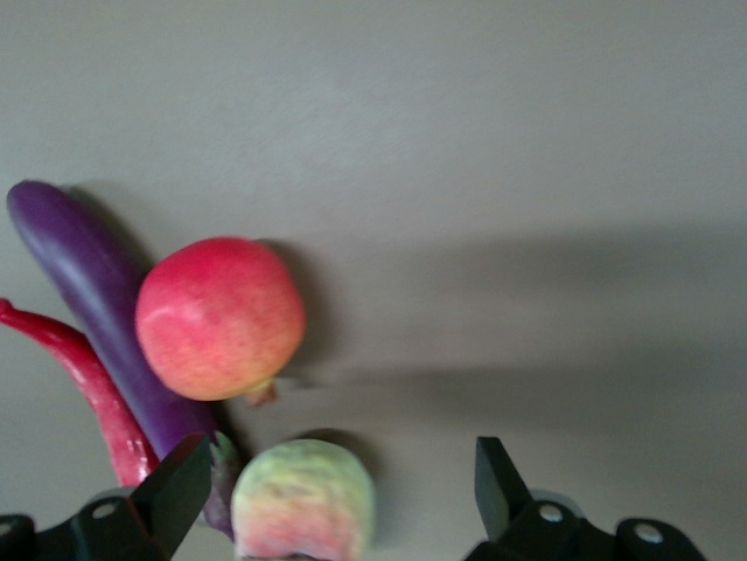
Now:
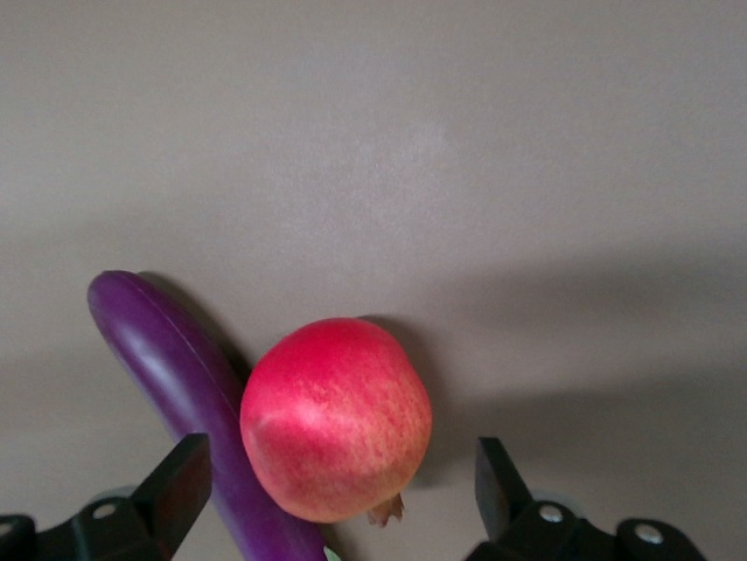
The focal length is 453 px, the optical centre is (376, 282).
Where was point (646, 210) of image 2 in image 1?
[495, 166]
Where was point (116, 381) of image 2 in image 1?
[39, 284]
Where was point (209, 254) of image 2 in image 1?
[126, 173]
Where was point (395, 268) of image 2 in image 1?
[288, 198]
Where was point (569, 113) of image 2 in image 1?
[440, 74]
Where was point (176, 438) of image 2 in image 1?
[87, 331]
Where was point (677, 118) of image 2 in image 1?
[526, 88]
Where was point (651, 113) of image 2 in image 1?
[506, 81]
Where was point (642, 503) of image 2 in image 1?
[472, 405]
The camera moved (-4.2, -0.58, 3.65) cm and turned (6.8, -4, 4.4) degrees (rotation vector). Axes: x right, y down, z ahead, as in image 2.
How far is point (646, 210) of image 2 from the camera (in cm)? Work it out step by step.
Match in image 1: (495, 166)
Lens distortion: small
With the camera's turn undone = (495, 166) rotated by (-6.8, 4, -4.4) degrees = (519, 210)
Disparity in x = 519 - 646 = -127 px
Pixels from centre = 519 - 376 = 143 px
Depth = (focal length * move right - pixels from centre * move ahead) / disparity = (453 * (-4.2) - 143 * 3.65) / (-127) = (-1902.6 - 521.95) / (-127) = -2424.55 / (-127) = 19.1 cm
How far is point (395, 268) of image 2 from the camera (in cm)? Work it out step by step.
Match in image 1: (288, 198)
Lens distortion: small
With the camera's turn undone = (288, 198) rotated by (-6.8, 4, -4.4) degrees = (317, 259)
Disparity in x = 317 - 395 = -78 px
Pixels from centre = 317 - 376 = -59 px
Depth = (focal length * move right - pixels from centre * move ahead) / disparity = (453 * (-4.2) - (-59) * 3.65) / (-78) = (-1902.6 - (-215.35)) / (-78) = -1687.25 / (-78) = 21.6 cm
